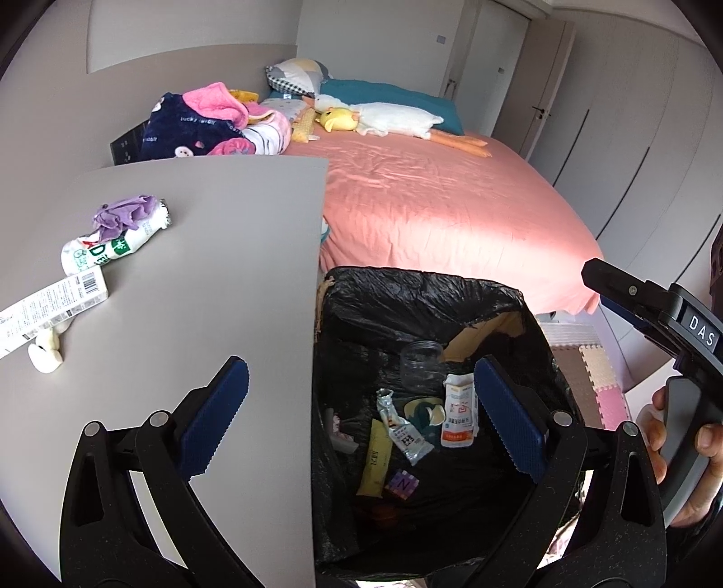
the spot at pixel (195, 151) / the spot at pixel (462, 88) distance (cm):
413.4
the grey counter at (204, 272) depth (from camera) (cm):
22.9
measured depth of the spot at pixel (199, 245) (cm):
25.0
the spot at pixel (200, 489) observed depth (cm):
11.8
